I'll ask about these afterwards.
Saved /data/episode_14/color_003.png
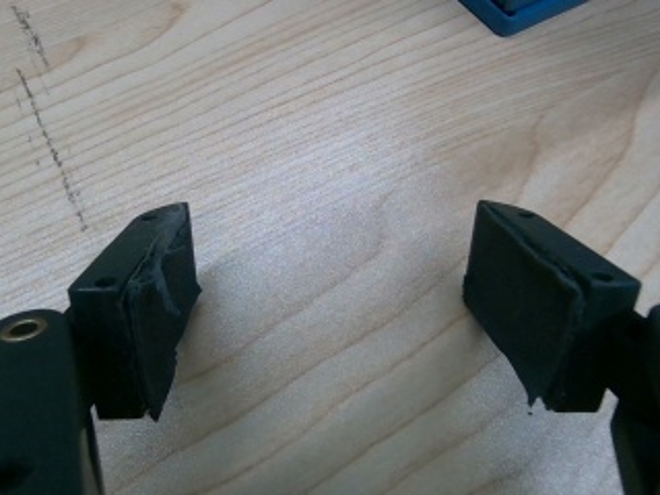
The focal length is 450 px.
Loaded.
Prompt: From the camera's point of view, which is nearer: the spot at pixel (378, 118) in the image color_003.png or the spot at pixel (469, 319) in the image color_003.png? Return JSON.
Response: {"estimate": "spot at pixel (469, 319) in the image color_003.png"}

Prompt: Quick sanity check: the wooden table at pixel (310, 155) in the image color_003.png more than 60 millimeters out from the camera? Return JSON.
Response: {"estimate": true}

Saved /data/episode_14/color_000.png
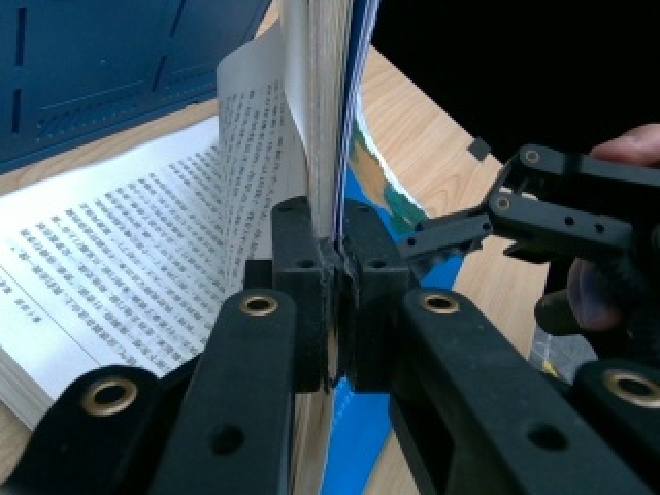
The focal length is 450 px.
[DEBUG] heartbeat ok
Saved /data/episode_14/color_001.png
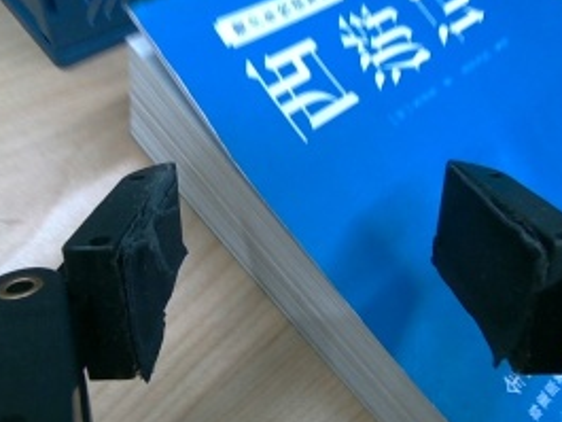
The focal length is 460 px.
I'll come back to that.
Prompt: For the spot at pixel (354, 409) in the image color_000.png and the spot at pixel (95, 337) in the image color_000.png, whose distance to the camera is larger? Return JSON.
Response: {"estimate": "spot at pixel (354, 409) in the image color_000.png"}

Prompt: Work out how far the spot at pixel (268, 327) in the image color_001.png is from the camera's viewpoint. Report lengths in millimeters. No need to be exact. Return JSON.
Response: {"estimate_mm": 135}

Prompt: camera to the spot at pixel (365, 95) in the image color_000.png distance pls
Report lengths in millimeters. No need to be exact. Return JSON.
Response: {"estimate_mm": 410}

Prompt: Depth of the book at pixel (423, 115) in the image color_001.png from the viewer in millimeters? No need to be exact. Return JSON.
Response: {"estimate_mm": 134}

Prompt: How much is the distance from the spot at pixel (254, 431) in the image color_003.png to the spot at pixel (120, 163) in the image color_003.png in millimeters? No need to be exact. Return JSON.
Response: {"estimate_mm": 78}

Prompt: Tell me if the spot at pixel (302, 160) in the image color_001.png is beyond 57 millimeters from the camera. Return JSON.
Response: {"estimate": true}

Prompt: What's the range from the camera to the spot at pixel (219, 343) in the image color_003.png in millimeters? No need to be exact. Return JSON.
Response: {"estimate_mm": 99}

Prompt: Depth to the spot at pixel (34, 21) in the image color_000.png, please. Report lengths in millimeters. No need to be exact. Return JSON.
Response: {"estimate_mm": 143}

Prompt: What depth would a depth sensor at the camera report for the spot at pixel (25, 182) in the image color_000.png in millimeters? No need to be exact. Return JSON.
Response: {"estimate_mm": 195}

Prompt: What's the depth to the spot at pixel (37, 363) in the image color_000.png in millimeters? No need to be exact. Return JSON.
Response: {"estimate_mm": 144}

